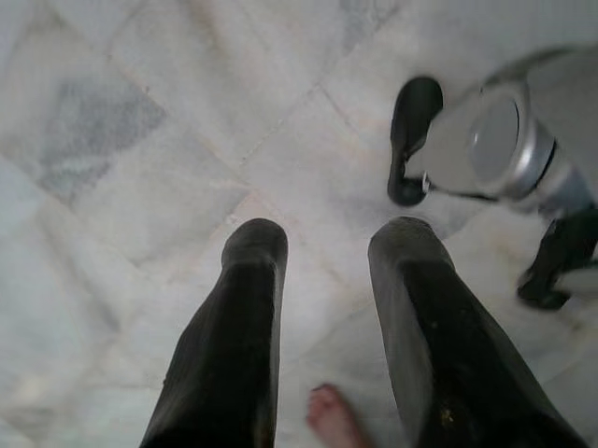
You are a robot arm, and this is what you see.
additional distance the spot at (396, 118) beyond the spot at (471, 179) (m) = 0.270
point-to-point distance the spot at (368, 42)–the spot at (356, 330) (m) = 0.454
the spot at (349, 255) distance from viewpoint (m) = 0.616
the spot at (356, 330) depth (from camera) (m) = 0.638
